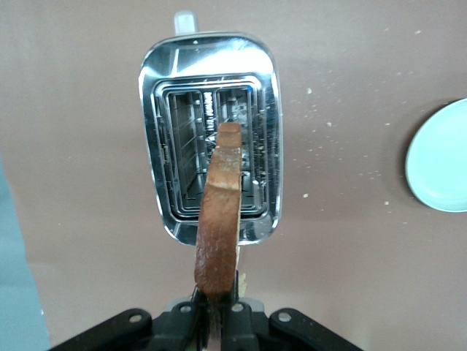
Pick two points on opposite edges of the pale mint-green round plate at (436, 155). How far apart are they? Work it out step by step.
True size ≈ 17.0 cm
Edge pixels: (436, 112), (436, 208)
Size in the image = 208 − 112 = 96 px
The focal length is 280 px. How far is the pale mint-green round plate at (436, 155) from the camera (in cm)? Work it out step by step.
Distance from the camera = focal length × true size / size in the image = 280 × 17.0 / 96 = 49.6 cm
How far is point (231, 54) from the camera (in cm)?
28.4
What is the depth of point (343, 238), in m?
0.551
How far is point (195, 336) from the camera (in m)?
0.106
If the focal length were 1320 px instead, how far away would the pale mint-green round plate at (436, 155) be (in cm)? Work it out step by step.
Distance from the camera = focal length × true size / size in the image = 1320 × 17.0 / 96 = 233.8 cm
